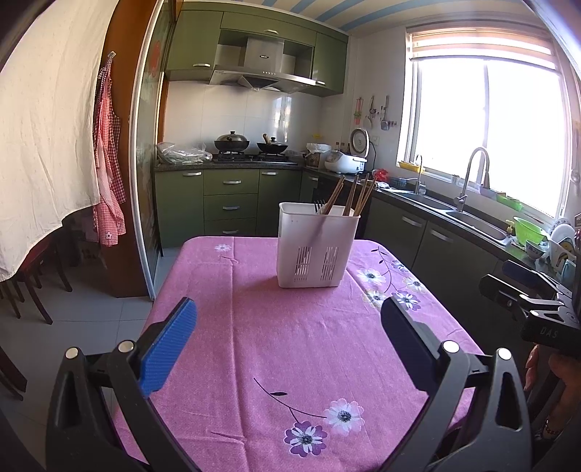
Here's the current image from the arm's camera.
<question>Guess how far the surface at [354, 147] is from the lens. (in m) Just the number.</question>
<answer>1.762</answer>
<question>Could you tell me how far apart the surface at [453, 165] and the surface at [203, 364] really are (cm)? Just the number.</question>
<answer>181.7</answer>
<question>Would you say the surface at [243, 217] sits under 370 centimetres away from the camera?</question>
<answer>Yep.</answer>
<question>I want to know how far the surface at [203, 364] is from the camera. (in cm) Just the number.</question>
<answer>25.0</answer>
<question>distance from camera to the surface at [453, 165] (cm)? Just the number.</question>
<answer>125.8</answer>
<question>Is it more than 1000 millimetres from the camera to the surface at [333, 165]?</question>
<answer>Yep.</answer>
